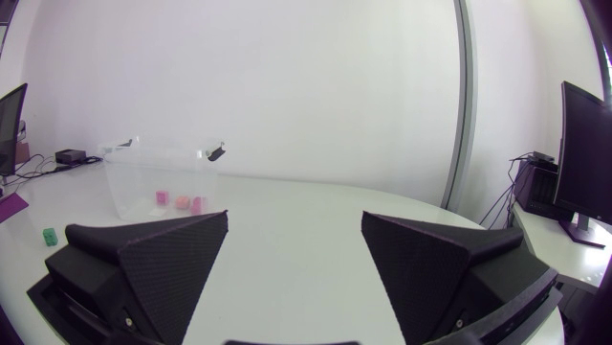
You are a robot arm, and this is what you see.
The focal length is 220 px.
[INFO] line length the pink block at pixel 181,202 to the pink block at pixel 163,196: 41 millimetres
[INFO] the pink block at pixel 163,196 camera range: 368 millimetres
